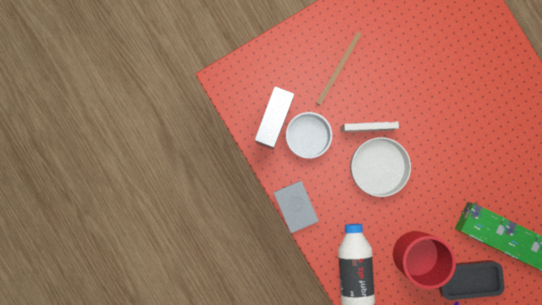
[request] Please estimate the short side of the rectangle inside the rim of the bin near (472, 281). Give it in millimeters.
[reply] 43 mm.
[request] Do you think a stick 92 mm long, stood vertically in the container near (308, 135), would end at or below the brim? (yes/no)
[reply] No.
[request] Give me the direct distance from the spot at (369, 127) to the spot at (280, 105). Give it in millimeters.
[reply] 171 mm.
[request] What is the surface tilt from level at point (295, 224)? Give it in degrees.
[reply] 0°.
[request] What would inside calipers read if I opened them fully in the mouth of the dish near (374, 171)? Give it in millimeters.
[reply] 95 mm.
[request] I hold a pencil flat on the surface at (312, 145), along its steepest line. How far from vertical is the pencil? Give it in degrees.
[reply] 90°.
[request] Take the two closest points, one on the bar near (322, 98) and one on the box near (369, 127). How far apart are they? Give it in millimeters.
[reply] 50 mm.
